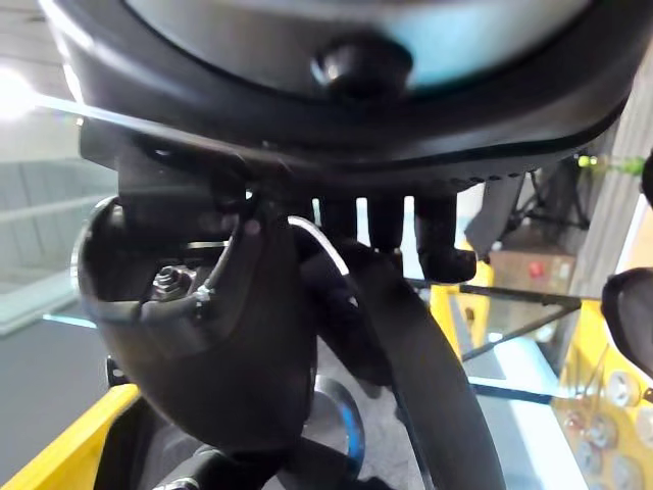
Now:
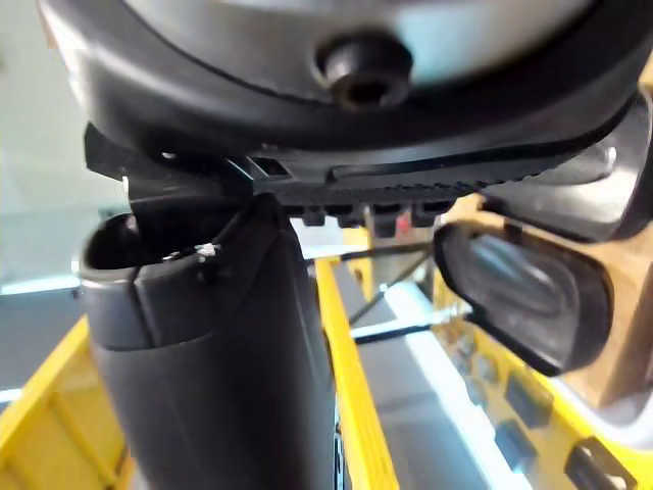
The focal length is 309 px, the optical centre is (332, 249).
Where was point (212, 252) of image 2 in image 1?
moved
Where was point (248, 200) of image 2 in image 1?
moved
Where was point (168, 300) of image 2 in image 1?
moved
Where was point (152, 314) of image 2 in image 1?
moved
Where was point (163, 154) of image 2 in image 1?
on the gripper
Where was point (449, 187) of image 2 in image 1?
on the gripper
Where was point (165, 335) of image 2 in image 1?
moved
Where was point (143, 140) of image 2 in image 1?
on the gripper
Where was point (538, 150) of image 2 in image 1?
on the gripper
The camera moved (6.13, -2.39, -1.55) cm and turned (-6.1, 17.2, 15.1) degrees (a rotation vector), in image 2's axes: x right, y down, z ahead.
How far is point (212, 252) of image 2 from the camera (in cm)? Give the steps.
Match in image 1: it moved, so can't triangulate
Depth by eye ~ 5.7 cm
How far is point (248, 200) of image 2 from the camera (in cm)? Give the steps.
Match in image 1: it moved, so can't triangulate
Depth by eye ~ 7.6 cm
